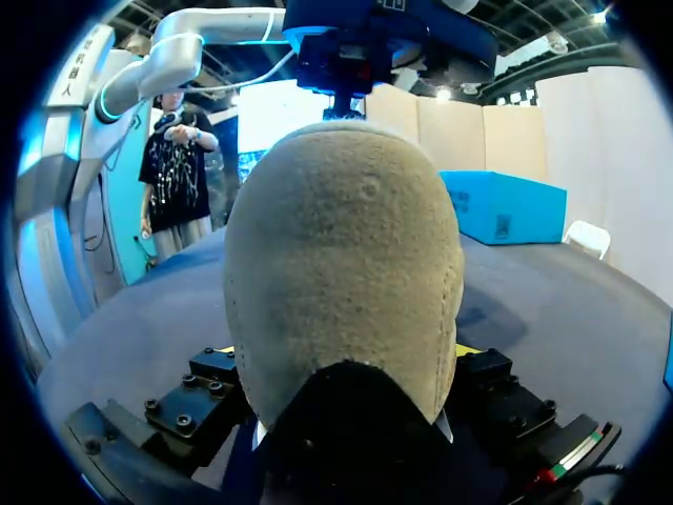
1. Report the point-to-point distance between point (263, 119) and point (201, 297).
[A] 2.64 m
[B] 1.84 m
[B] 1.84 m
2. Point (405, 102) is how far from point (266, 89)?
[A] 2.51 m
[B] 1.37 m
[B] 1.37 m
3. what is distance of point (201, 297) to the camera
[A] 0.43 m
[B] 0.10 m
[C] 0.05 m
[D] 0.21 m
[D] 0.21 m
